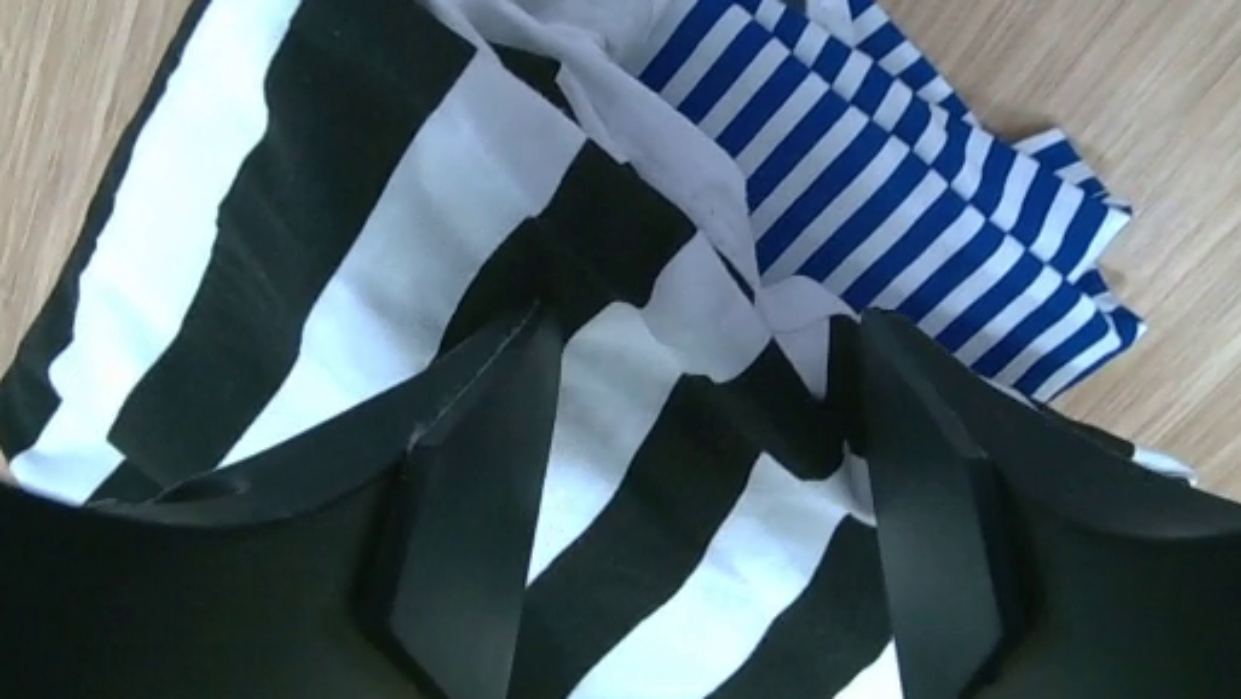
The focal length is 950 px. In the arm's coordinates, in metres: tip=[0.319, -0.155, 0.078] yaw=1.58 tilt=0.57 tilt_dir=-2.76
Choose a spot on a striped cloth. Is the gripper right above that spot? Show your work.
Striped cloth: pixel (886, 199)
Where the gripper would land: (701, 331)
Gap right in the picture ≈ 0.025 m
Gap up in the picture ≈ 0.010 m
Picture right, in the arm's axes = (cos(yaw), sin(yaw)) = (cos(1.58), sin(1.58)) = (-0.009, 1.000)
Picture up, in the arm's axes = (-sin(yaw), cos(yaw)) = (-1.000, -0.009)
Move = gap right × picture right + gap up × picture up = 0.025 × (-0.009, 1.000) + 0.010 × (-1.000, -0.009) = (-0.010, 0.025) m
New position = tip + move = (0.319, -0.155) + (-0.010, 0.025) = (0.309, -0.130) m
Distance to move = √((-0.010)² + 0.025²) = 0.027 m
Lined up (within 0.02 m)? 0.027 ≥ 0.02, so no
